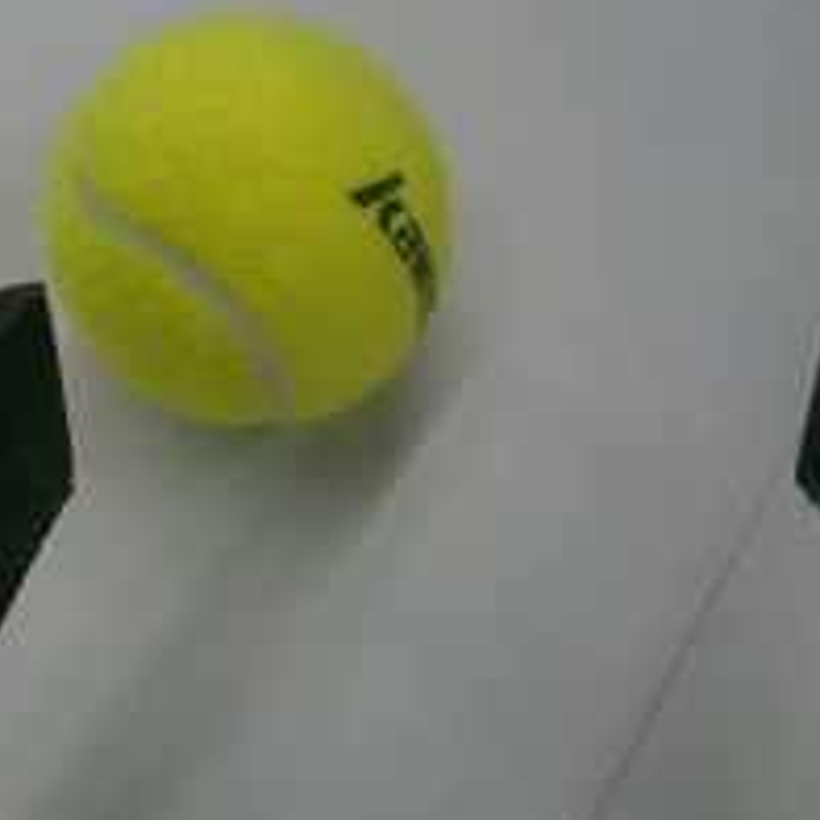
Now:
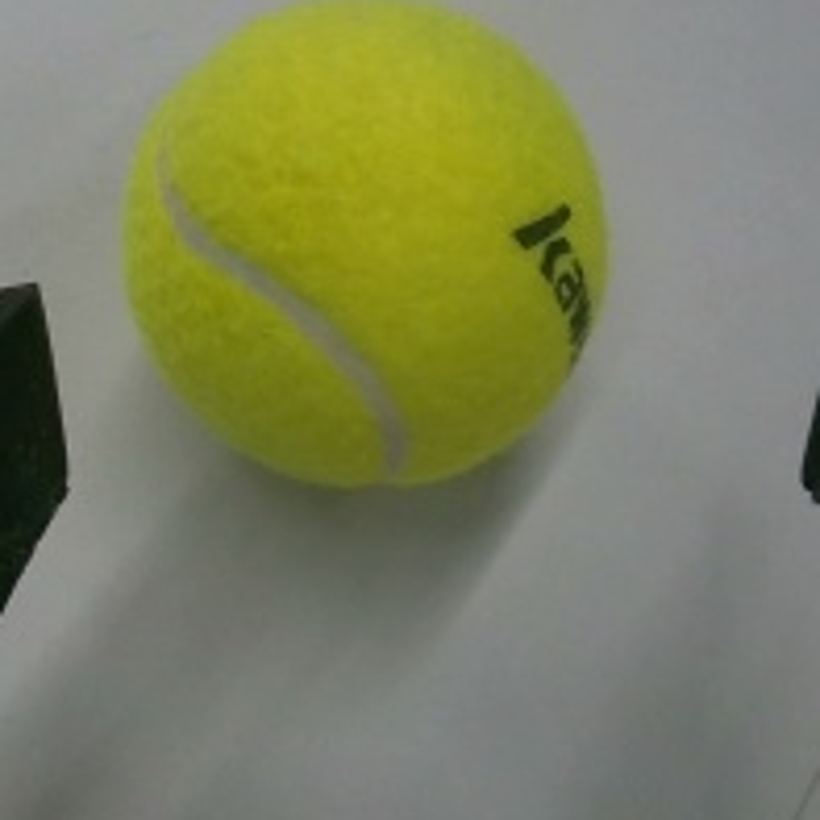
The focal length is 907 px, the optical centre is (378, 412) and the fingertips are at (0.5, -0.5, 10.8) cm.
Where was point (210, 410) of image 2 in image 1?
[116, 356]
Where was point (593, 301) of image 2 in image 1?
[434, 255]
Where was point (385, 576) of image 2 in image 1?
[287, 511]
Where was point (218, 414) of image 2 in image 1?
[123, 360]
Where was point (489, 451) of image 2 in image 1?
[362, 389]
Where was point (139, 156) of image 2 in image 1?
[53, 152]
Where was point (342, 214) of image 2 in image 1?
[207, 183]
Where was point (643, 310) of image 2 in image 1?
[514, 280]
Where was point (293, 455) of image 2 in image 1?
[187, 394]
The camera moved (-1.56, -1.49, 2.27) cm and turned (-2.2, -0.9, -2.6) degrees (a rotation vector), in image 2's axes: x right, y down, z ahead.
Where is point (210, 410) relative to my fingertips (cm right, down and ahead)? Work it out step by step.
In image 1: (116, 356)
Lens distortion: small
With the camera's turn undone = (116, 356) rotated by (2.2, 0.9, 2.6) degrees = (134, 310)
Disparity in y = 310 - 410 = -100 px
Pixels from centre = 310 - 412 = -102 px
Depth = (focal length * move down - pixels from centre * move ahead) / disparity = (907 * (-1.49) - (-102) * 2.27) / (-100) = (-1351.43 - (-231.54)) / (-100) = -1119.89 / (-100) = 11.2 cm
Right of the camera = (x - centre x) * depth / focal length = (210 - 378) * 11.2 / 907 = -2.1 cm
Down from the camera = (y - centre y) * depth / focal length = (410 - 412) * 11.2 / 907 = 0.0 cm
From the fingertips = (right, down, depth) - fingertips = (-2.1, 0.0, 11.2) - (0.5, -0.5, 10.8) = (-2.6, 0.5, 0.4) cm
Between the fingers? maybe
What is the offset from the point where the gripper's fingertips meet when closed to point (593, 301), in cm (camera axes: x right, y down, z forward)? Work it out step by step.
In image 1: (434, 255)
Lens distortion: small
With the camera's turn undone = (434, 255) rotated by (2.2, 0.9, 2.6) degrees = (457, 222)
Disparity in x = 457 - 593 = -136 px
Pixels from centre = 457 - 378 = 79 px
Depth = (focal length * move right - pixels from centre * move ahead) / disparity = (907 * (-1.56) - 79 * 2.27) / (-136) = (-1414.92 - 179.33) / (-136) = -1594.25 / (-136) = 11.7 cm
Right of the camera = (x - centre x) * depth / focal length = (593 - 378) * 11.7 / 907 = 2.8 cm
Down from the camera = (y - centre y) * depth / focal length = (301 - 412) * 11.7 / 907 = -1.4 cm
From the fingertips = (right, down, depth) - fingertips = (2.8, -1.4, 11.7) - (0.5, -0.5, 10.8) = (2.3, -0.9, 0.9) cm
Between the fingers? maybe
